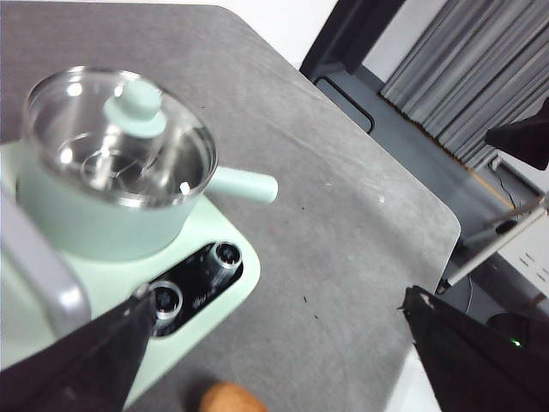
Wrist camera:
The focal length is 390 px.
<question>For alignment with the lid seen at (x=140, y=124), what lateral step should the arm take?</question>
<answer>11.6 cm to the left to line up with the lid seen at (x=140, y=124).</answer>
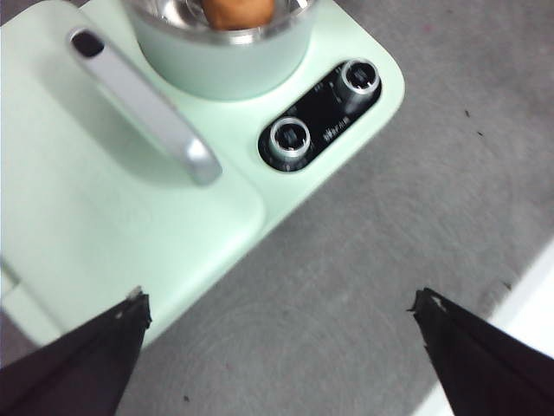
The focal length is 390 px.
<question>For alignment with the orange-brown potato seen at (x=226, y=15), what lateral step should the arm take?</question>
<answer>4.3 cm to the left to line up with the orange-brown potato seen at (x=226, y=15).</answer>
